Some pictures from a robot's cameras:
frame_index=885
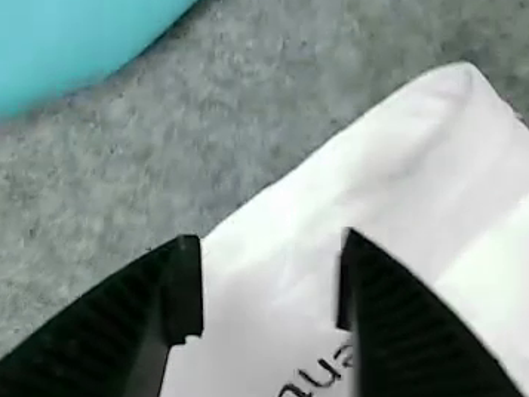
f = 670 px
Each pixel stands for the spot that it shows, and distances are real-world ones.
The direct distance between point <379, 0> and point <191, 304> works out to 0.094 m.
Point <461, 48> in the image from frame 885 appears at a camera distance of 0.178 m.
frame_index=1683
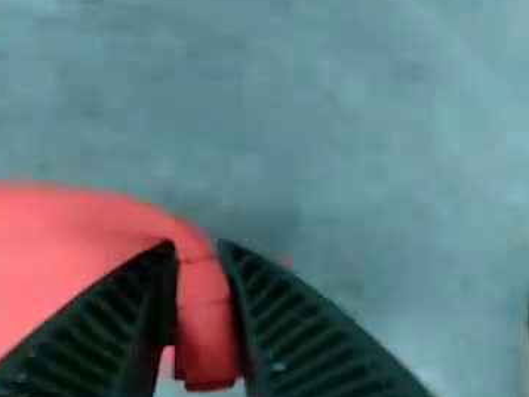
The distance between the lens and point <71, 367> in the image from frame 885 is 0.095 m.
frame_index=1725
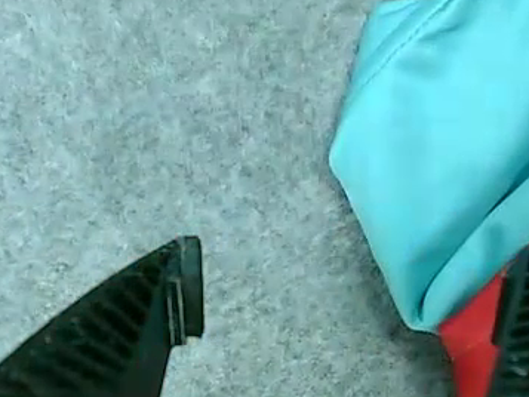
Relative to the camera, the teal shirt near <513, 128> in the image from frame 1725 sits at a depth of 0.209 m.
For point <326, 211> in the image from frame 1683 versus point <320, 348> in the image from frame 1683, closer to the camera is point <320, 348> in the image from frame 1683.
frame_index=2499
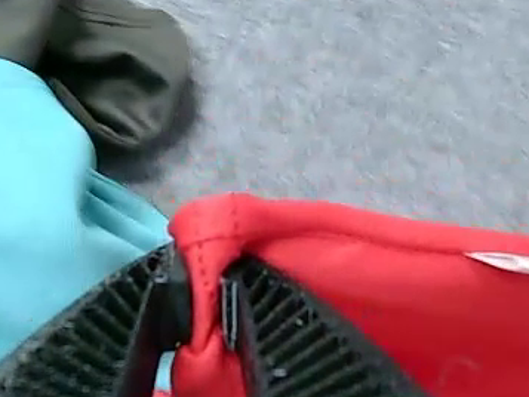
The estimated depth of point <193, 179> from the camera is 0.324 m.
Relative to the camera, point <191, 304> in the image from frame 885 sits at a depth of 0.124 m.
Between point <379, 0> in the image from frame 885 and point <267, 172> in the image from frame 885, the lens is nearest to point <379, 0> in the image from frame 885.
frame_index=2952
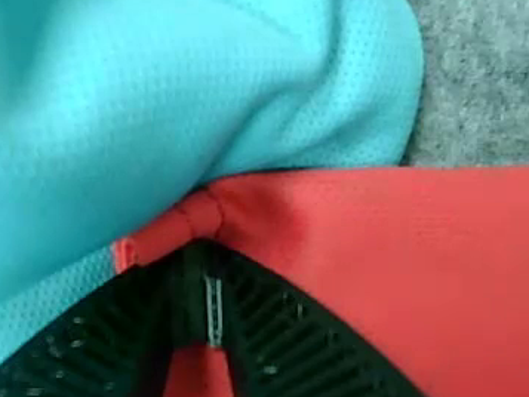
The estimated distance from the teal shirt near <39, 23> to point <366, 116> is 0.061 m.
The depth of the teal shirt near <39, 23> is 0.105 m.
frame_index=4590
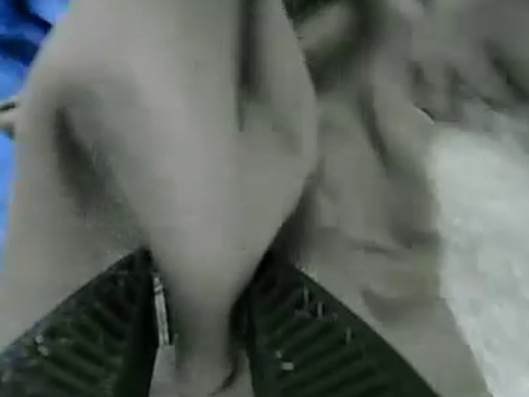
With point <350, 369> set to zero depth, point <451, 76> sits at 0.061 m.
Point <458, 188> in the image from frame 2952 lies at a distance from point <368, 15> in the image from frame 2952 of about 0.036 m.
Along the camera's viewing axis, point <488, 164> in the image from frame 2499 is 0.343 m out.
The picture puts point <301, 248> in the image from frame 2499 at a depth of 0.138 m.
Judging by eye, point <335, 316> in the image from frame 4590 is 0.106 m from the camera.
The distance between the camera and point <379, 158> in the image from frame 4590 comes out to 0.159 m.
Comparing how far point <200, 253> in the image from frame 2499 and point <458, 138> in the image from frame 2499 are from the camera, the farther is point <458, 138> in the image from frame 2499.
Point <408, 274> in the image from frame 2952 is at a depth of 0.125 m.
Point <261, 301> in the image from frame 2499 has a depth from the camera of 0.118 m.
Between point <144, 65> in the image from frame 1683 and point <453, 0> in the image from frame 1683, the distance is 0.128 m.
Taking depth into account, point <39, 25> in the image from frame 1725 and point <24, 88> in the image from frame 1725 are 0.022 m apart.
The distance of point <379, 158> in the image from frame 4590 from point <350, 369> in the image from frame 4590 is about 0.073 m.
